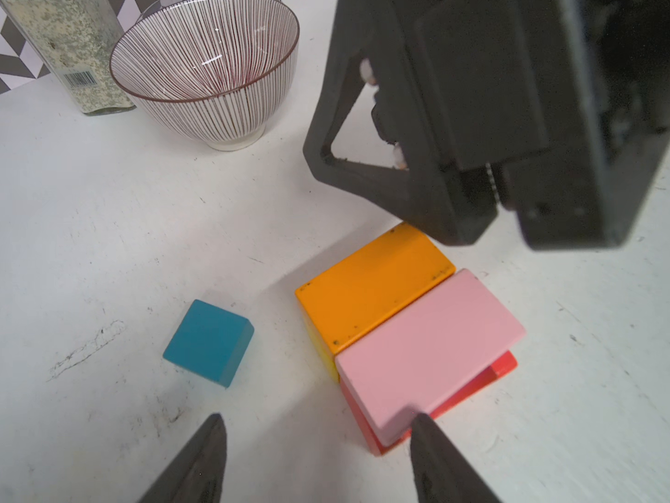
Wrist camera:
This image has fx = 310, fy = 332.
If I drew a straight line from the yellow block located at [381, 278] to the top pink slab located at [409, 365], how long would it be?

1.2 in.

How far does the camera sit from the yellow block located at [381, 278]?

4.8 in.

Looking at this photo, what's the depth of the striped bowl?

9.2 in.

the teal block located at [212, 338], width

1.3 in.

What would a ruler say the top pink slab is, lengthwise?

2.4 in.

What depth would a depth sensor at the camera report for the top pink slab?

4.1 in.

